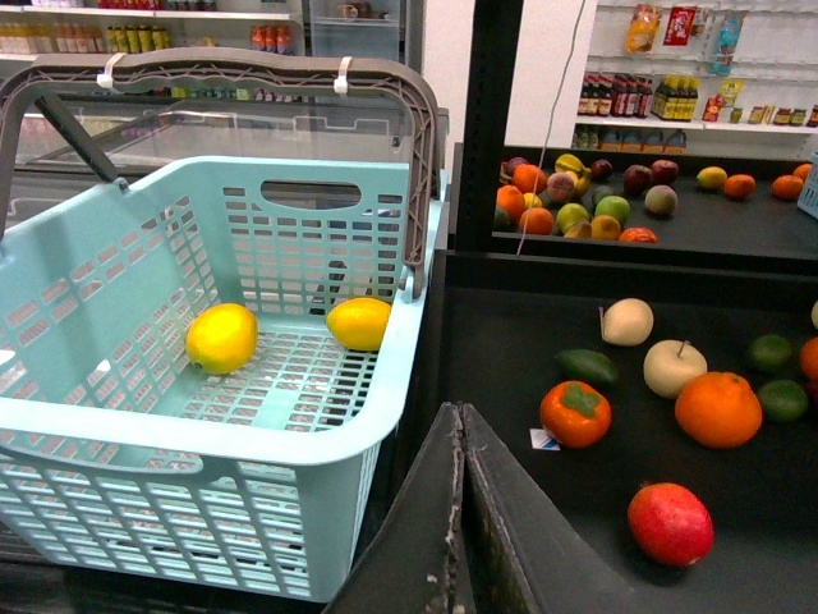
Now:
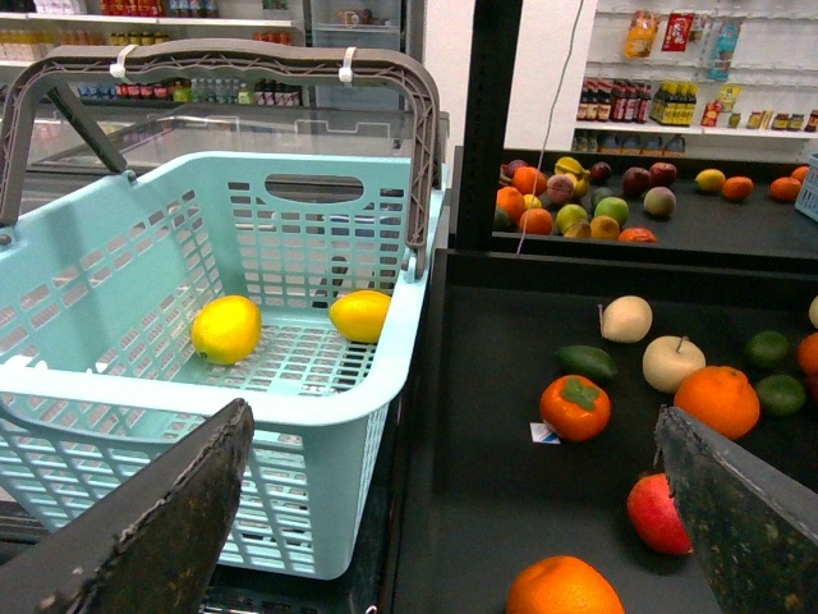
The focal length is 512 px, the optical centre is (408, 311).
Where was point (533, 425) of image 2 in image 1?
[533, 431]
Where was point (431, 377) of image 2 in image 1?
[430, 385]
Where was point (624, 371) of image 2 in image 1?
[624, 375]
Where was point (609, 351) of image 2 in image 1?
[609, 355]
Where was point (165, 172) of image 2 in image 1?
[158, 178]
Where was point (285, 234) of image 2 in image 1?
[282, 239]
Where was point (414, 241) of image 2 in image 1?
[412, 259]
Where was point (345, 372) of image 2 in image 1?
[343, 382]
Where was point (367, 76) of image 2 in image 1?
[363, 87]
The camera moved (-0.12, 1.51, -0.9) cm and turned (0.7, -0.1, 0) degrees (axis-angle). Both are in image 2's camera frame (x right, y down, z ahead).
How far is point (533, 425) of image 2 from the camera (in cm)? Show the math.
In image 1: (533, 431)
Lens distortion: small
With the camera's turn undone = (533, 431) rotated by (-0.7, 0.1, 0) degrees = (534, 438)
Parallax in y = 438 − 425 = 13 px
Pixels from centre = 438 − 311 = 127 px
Depth = (focal length × move down − pixels from centre × move ahead) ÷ parallax = (512 × 1.51 − 127 × (-0.9)) ÷ 13 = (773.12 − (-114.3)) ÷ 13 = 887.42 ÷ 13 = 68.3 cm
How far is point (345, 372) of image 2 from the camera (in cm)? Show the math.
In image 1: (343, 382)
Lens distortion: small
With the camera's turn undone = (343, 382) rotated by (-0.7, 0.1, 0) degrees = (344, 388)
Parallax in y = 388 − 372 = 16 px
Pixels from centre = 388 − 311 = 77 px
Depth = (focal length × move down − pixels from centre × move ahead) ÷ parallax = (512 × 1.51 − 77 × (-0.9)) ÷ 16 = (773.12 − (-69.3)) ÷ 16 = 842.42 ÷ 16 = 52.7 cm
